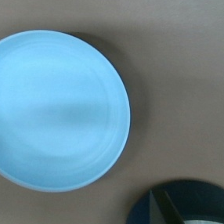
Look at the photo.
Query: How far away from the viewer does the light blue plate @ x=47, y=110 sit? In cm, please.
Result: I'd estimate 37.6 centimetres.
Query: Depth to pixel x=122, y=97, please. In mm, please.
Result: It's about 350 millimetres away.
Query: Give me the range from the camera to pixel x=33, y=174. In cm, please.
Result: The camera is 39.1 centimetres from pixel x=33, y=174.
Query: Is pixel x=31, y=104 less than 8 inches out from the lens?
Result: no
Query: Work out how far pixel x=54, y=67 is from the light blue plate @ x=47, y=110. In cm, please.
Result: ~5.5 centimetres
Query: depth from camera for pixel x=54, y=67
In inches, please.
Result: 14.1 inches.
